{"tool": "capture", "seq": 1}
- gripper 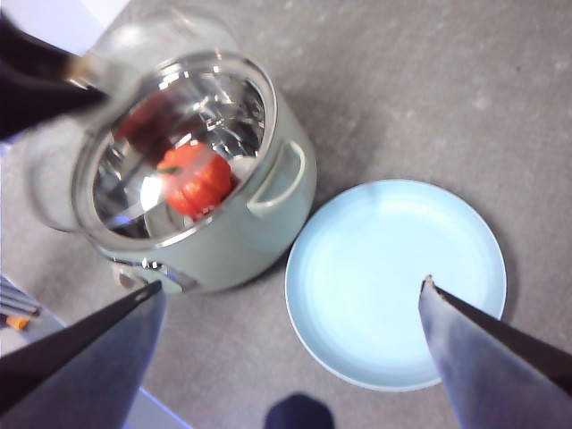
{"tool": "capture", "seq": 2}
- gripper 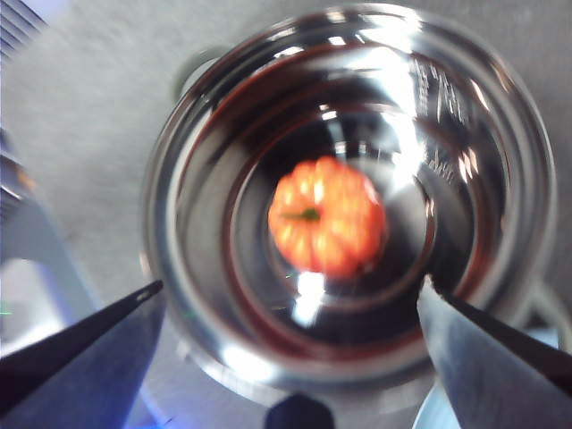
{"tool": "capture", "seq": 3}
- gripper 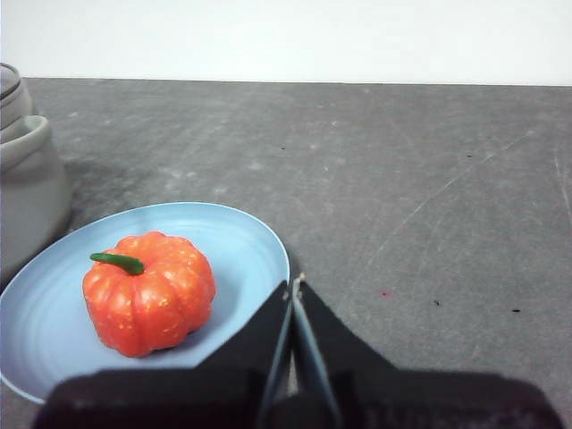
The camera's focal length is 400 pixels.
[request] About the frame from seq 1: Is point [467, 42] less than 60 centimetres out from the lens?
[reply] Yep.
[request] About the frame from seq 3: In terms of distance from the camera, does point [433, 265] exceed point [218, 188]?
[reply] Nope.
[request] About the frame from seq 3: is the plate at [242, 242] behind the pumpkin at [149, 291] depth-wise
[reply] Yep.
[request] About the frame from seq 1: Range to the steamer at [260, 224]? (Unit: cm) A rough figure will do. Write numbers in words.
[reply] Thirty-seven centimetres.
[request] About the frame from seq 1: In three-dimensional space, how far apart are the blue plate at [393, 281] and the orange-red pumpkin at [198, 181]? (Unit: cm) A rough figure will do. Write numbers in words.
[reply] Twenty-two centimetres.
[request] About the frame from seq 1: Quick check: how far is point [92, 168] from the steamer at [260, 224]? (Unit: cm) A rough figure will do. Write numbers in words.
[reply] Twenty centimetres.
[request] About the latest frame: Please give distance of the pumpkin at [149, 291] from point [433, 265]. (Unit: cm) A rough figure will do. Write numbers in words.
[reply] Twenty-one centimetres.
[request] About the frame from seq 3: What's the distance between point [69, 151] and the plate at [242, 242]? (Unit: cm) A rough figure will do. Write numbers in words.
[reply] Thirty-three centimetres.
